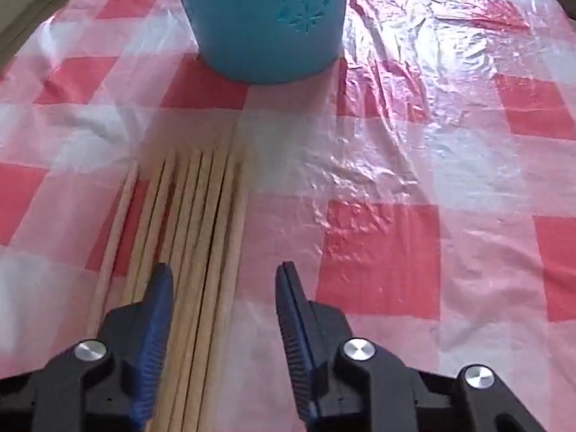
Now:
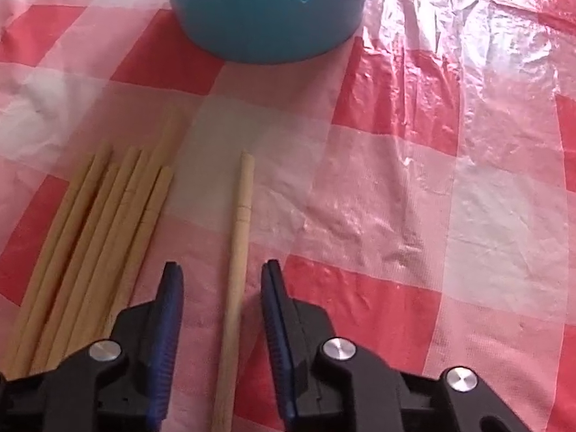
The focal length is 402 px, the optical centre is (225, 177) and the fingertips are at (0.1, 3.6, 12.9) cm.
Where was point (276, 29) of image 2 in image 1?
[287, 56]
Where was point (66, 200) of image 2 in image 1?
[150, 193]
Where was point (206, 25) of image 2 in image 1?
[233, 59]
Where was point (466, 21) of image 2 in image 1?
[418, 35]
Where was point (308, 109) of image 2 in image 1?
[318, 108]
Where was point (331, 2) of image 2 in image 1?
[323, 32]
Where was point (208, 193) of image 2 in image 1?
[261, 172]
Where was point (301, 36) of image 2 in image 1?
[304, 59]
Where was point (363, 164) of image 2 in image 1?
[364, 138]
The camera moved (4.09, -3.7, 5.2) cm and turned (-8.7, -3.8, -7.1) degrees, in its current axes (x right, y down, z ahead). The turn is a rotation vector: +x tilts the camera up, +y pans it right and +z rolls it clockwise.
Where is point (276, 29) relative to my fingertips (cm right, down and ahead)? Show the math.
Match in image 1: (287, 56)
Lens distortion: small
Corrected for the turn = (287, 56) rotated by (8.7, 3.8, 7.1) degrees = (339, -5)
Shift in x = 339 - 276 = 63 px
Pixels from centre = 339 - 225 = 114 px
Depth = (focal length * move right - pixels from centre * move ahead) / shift = (402 * 4.09 - 114 * 5.2) / 63 = (1644.18 - 592.8) / 63 = 1051.38 / 63 = 16.7 cm
Right of the camera ~ 2.3 cm
Down from the camera ~ -6.5 cm
From the fingertips = (right, down, depth) - fingertips = (2.3, -6.5, 16.7) - (0.1, 3.6, 12.9) = (2.2, -10.1, 3.8) cm
If I closed now, would that point be between the fingertips? no
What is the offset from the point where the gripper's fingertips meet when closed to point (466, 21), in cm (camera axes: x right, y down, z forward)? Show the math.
Match in image 1: (418, 35)
Lens distortion: too large to triangulate
Depth ~ 17.6 cm
Right of the camera ~ 13.1 cm
Down from the camera ~ -8.5 cm
From the fingertips = (right, down, depth) - fingertips = (13.1, -8.5, 17.6) - (0.1, 3.6, 12.9) = (13.0, -12.1, 4.7) cm
If I closed now, would that point be between the fingertips? no
